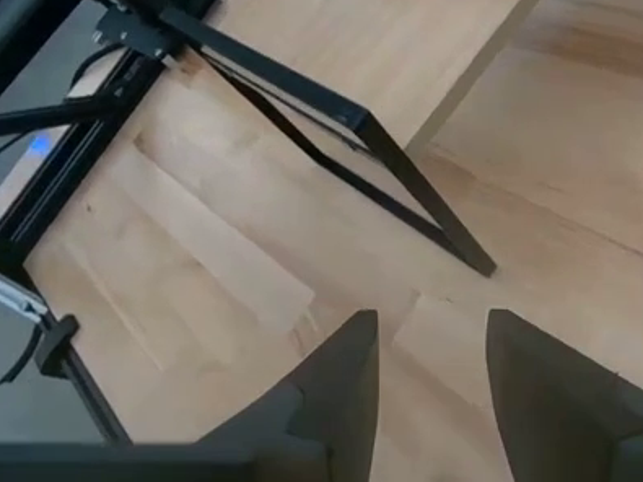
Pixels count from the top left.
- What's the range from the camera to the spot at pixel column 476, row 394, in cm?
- 32.5 cm.
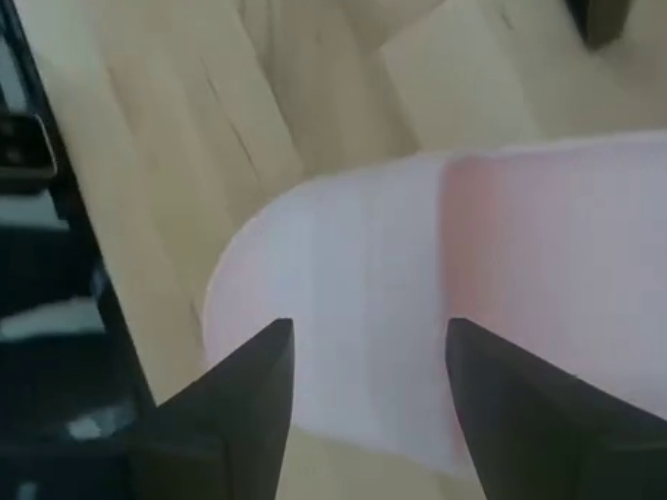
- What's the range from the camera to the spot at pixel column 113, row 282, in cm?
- 28.8 cm.
